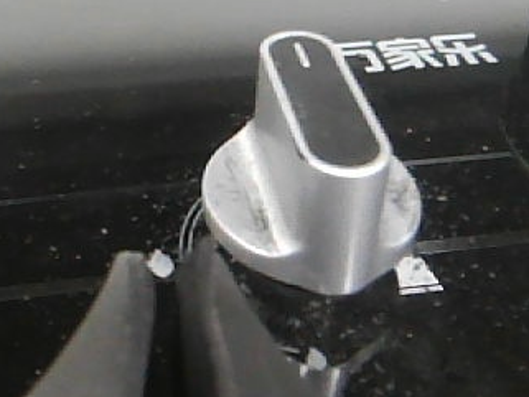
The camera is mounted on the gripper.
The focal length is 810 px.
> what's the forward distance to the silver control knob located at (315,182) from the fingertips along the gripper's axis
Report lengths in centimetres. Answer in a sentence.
Moving straight along its axis, the tool tip reaches the level of the silver control knob located at (315,182) after 2.2 centimetres.
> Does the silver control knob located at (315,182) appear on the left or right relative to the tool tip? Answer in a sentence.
Horizontally, the silver control knob located at (315,182) is offset from the gripper to the right.
